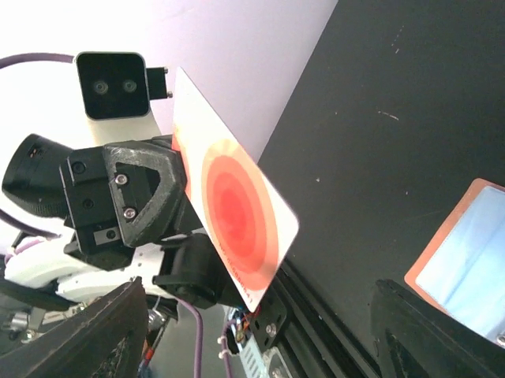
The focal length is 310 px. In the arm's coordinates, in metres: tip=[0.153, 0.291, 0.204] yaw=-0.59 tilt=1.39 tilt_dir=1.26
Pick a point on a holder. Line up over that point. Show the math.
Holder: pixel (467, 261)
Going straight down, the gripper lands: right of the image
Error right in the image ≈ -0.007 m
Error up in the image ≈ 0.080 m
Image right, in the arm's axes = (cos(yaw), sin(yaw)) = (cos(-0.59), sin(-0.59)) = (0.831, -0.556)
Image up, in the arm's axes = (-sin(yaw), cos(yaw)) = (0.556, 0.831)
Move = error right × image right + error up × image up = -0.007 × (0.831, -0.556) + 0.080 × (0.556, 0.831) = (0.039, 0.070) m
Goal = tip + move = (0.153, 0.291) + (0.039, 0.070) = (0.192, 0.361) m
Length of the move = √(0.039² + 0.070²) = 0.080 m
Already lined up (within 0.02 m)? 0.080 ≥ 0.02, so no
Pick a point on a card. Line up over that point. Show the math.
Card: pixel (237, 211)
Going straight down, the gripper lands: right of the image
Error right in the image ≈ 0.003 m
Error up in the image ≈ 0.027 m
Image right, in the arm's axes = (cos(yaw), sin(yaw)) = (cos(-0.59), sin(-0.59)) = (0.831, -0.556)
Image up, in the arm's axes = (-sin(yaw), cos(yaw)) = (0.556, 0.831)
Move = error right × image right + error up × image up = 0.003 × (0.831, -0.556) + 0.027 × (0.556, 0.831) = (0.018, 0.021) m
Goal = tip + move = (0.153, 0.291) + (0.018, 0.021) = (0.171, 0.312) m
Length of the move = √(0.018² + 0.021²) = 0.028 m
Already lined up (within 0.02 m)? 0.028 ≥ 0.02, so no
